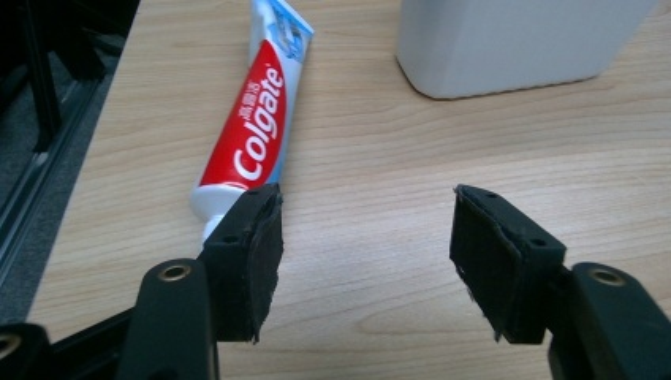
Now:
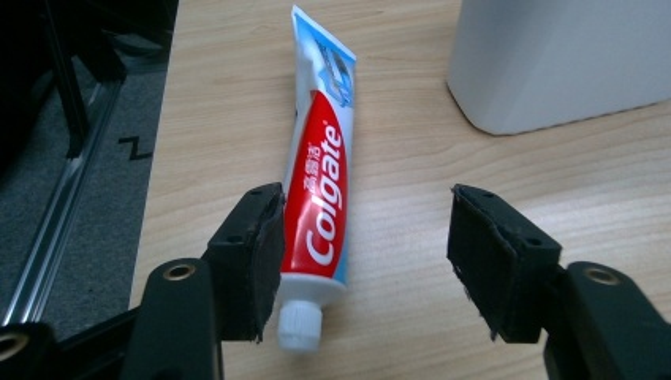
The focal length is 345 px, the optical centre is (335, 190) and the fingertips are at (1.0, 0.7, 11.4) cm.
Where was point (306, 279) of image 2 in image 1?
[229, 191]
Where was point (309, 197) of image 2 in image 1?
[242, 122]
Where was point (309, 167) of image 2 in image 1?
[246, 99]
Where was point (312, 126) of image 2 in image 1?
[255, 68]
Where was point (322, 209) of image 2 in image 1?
[253, 134]
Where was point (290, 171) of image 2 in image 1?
[230, 107]
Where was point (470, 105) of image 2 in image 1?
[414, 70]
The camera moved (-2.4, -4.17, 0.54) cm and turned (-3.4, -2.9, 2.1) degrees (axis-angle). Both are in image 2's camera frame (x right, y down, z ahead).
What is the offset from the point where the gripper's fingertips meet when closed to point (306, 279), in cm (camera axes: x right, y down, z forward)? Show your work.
Same point in image 1: (229, 191)
Lens distortion: small
Corrected for the turn = (229, 191) rotated by (3.4, 2.9, -2.1) degrees = (247, 174)
Parallax in y = 174 − 279 = -105 px
Pixels from centre = 174 − 190 = -16 px
Depth = (focal length × move down − pixels from centre × move ahead) / parallax = (345 × (-4.17) − (-16) × 0.54) / (-105) = (-1438.65 − (-8.64)) / (-105) = -1430.01 / (-105) = 13.6 cm
Right of the camera = (x − centre x) × depth / focal length = (306 − 335) × 13.6 / 345 = -1.1 cm
Down from the camera = (y − centre y) × depth / focal length = (279 − 190) × 13.6 / 345 = 3.5 cm
Offset = (right, down, depth) − fingertips = (-1.1, 3.5, 13.6) − (1.0, 0.7, 11.4) = (-2.1, 2.8, 2.2) cm
Between the fingers? no
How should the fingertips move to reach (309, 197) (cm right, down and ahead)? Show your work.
Same point in image 1: (242, 122)
Lens distortion: small
Corrected for the turn = (242, 122) rotated by (3.4, 2.9, -2.1) degrees = (257, 105)
Parallax in y = 105 − 197 = -92 px
Pixels from centre = 105 − 190 = -85 px
Depth = (focal length × move down − pixels from centre × move ahead) / parallax = (345 × (-4.17) − (-85) × 0.54) / (-92) = (-1438.65 − (-45.9)) / (-92) = -1392.75 / (-92) = 15.1 cm
Right of the camera = (x − centre x) × depth / focal length = (309 − 335) × 15.1 / 345 = -1.1 cm
Down from the camera = (y − centre y) × depth / focal length = (197 − 190) × 15.1 / 345 = 0.3 cm
Offset = (right, down, depth) − fingertips = (-1.1, 0.3, 15.1) − (1.0, 0.7, 11.4) = (-2.1, -0.4, 3.7) cm
Between the fingers? no
